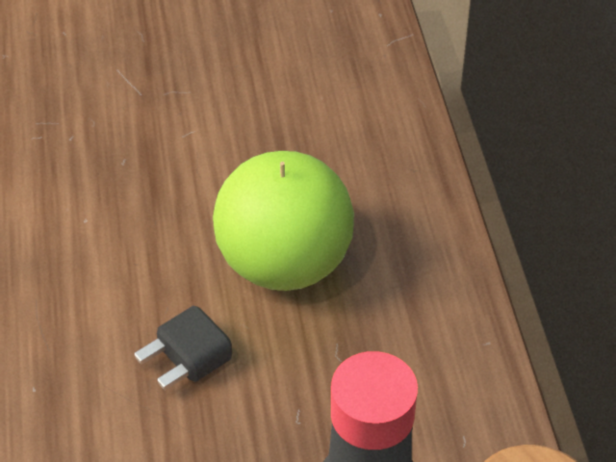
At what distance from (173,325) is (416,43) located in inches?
11.59

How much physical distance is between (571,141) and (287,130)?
2.740ft

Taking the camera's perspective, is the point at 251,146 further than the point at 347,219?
Yes

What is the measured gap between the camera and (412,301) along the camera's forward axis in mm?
802

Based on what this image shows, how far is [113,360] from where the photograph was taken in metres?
0.776

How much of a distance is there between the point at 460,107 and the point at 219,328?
1462mm

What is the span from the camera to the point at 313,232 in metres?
0.758

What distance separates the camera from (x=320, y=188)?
30.17 inches

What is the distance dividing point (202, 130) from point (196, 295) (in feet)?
0.443

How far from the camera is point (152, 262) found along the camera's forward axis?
2.697ft

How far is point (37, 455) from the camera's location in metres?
0.736

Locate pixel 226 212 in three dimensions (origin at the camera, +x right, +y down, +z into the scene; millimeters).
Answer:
(-45, -10, 770)

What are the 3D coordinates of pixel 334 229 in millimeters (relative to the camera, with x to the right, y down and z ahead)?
(15, -1, 767)

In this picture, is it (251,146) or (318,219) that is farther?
(251,146)

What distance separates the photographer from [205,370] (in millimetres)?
759

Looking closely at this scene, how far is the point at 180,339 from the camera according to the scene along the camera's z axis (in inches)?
29.92
